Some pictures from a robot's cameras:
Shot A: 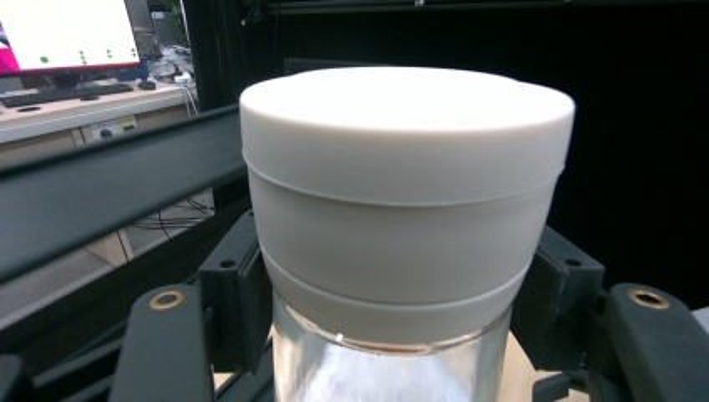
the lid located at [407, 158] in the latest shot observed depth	1.8 inches
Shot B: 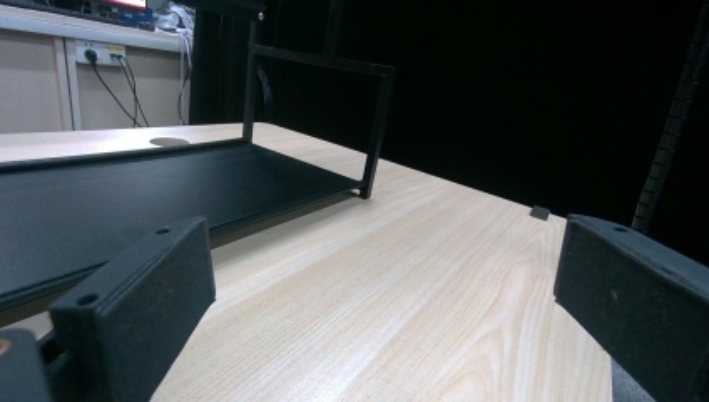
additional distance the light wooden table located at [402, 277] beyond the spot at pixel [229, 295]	2.2 inches
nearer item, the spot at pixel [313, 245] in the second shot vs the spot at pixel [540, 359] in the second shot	The spot at pixel [540, 359] in the second shot
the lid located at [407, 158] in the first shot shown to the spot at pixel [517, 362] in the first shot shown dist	21.0 inches
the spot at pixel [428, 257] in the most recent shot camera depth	13.0 inches
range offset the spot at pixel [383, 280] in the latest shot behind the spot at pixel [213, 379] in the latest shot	4.2 inches
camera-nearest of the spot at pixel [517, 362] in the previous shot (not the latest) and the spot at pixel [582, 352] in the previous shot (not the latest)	The spot at pixel [582, 352] in the previous shot (not the latest)
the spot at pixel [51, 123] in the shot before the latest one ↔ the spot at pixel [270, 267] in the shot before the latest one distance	64.0 inches
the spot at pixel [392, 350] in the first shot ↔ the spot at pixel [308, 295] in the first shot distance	0.7 inches
